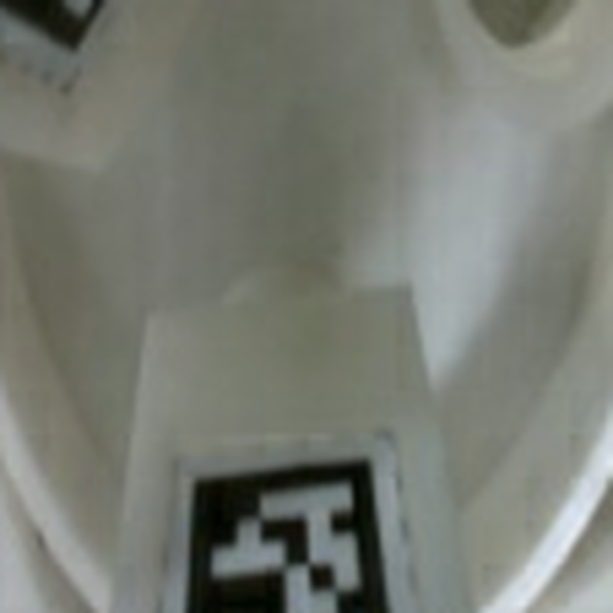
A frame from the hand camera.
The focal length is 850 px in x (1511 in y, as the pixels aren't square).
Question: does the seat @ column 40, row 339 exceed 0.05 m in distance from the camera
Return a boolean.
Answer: true

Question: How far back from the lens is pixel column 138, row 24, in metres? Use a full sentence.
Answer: The estimated depth of pixel column 138, row 24 from the camera is 0.095 m.

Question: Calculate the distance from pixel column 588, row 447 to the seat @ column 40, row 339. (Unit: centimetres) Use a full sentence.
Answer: Between pixel column 588, row 447 and the seat @ column 40, row 339, the distance is 7.8 cm.

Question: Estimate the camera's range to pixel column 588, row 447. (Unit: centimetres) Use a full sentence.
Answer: Pixel column 588, row 447 appears at a camera distance of 11.6 cm.

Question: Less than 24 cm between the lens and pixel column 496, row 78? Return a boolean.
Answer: true

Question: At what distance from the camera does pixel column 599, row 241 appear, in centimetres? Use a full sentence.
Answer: The range from the camera to pixel column 599, row 241 is 12.3 cm.

